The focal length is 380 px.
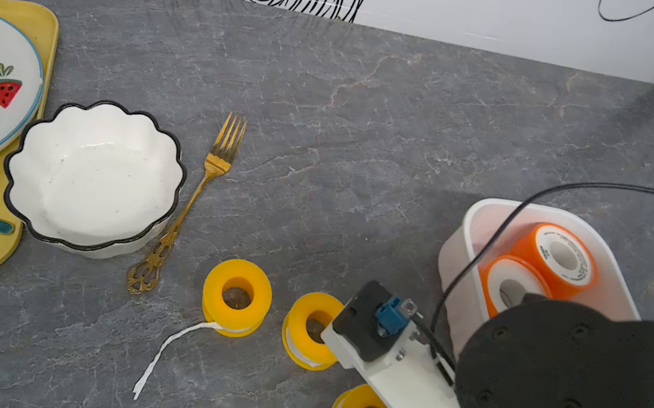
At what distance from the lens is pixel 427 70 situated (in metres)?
0.59

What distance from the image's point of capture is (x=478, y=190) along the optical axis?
1.647ft

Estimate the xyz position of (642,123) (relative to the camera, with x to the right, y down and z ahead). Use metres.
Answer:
(0.492, -0.115, 0.694)

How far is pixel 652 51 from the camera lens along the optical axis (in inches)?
29.72

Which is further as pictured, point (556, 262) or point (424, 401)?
point (556, 262)

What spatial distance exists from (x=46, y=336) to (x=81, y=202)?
0.366 ft

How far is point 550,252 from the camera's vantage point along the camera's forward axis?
1.336 feet

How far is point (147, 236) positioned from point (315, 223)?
6.65 inches

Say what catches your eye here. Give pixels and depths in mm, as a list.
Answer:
- white box [471,221]: 393 mm
- white scalloped bowl [93,178]: 333 mm
- gold fork [199,192]: 372 mm

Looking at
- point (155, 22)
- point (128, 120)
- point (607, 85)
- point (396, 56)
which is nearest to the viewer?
point (128, 120)

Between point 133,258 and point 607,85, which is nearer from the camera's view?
point 133,258

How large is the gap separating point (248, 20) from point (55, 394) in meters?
0.46

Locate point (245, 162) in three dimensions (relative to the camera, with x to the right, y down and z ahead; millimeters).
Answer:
(-90, -41, 410)

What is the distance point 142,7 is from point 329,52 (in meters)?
0.25

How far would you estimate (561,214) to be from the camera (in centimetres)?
42.4

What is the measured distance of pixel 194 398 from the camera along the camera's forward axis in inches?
11.03

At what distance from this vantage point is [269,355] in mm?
316

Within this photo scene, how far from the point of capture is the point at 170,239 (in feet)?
1.09
